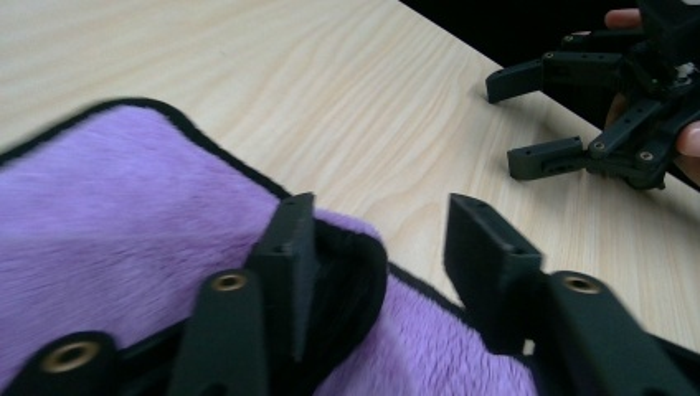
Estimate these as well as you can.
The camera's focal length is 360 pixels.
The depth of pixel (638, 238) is 24.6 centimetres.
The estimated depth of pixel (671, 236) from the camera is 26.2 centimetres.
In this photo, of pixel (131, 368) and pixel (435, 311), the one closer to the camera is pixel (131, 368).
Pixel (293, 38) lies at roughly 24.6 centimetres from the camera.
